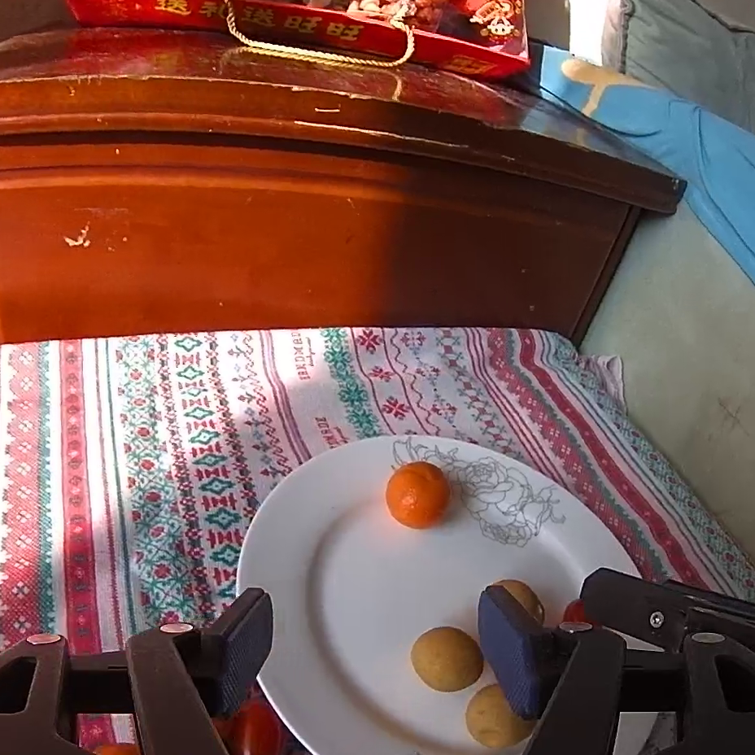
In the real world, how wide is the orange at column 418, row 493? (in centimeters) Round it. My estimate is 3 centimeters.
